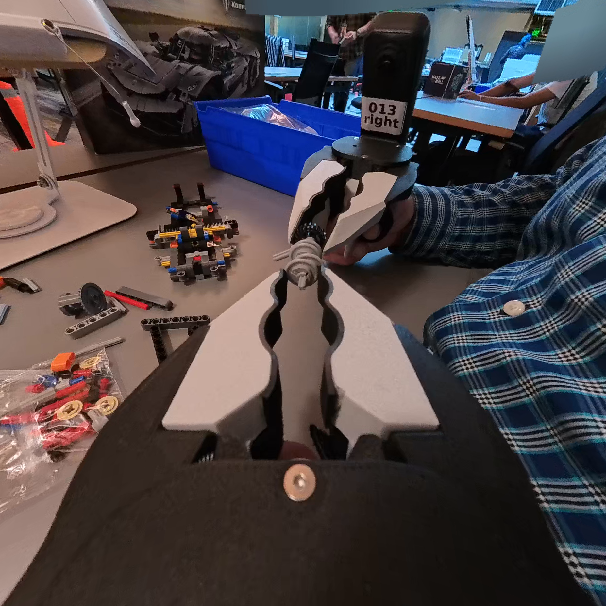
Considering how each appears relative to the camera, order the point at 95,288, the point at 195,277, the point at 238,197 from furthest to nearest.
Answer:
the point at 238,197
the point at 195,277
the point at 95,288

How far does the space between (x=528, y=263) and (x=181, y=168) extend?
54.5 cm

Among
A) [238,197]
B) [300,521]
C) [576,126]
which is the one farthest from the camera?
[576,126]

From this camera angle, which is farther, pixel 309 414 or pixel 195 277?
pixel 195 277

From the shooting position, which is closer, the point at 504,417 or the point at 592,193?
the point at 504,417

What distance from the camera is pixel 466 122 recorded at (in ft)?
4.066

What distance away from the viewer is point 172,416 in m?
0.065

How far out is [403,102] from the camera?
217 millimetres

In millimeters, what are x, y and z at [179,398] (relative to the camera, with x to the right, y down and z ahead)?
(-33, 25, 69)

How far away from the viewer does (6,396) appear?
0.552ft

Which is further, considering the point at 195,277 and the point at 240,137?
the point at 240,137

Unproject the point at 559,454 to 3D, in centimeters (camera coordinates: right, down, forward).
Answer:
(10.4, 6.1, 10.8)

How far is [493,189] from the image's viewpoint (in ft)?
1.061

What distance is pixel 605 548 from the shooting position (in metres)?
0.090

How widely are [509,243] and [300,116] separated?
18.70 inches

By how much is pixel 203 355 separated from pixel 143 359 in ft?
0.519

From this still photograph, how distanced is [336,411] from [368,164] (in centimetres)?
22.0

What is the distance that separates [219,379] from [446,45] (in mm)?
7007

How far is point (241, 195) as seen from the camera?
1.438 feet

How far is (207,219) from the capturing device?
0.350 m

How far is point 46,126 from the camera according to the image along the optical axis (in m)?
2.746

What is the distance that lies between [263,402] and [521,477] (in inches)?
2.26

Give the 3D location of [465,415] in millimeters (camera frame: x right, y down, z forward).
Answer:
(40, 28, 65)
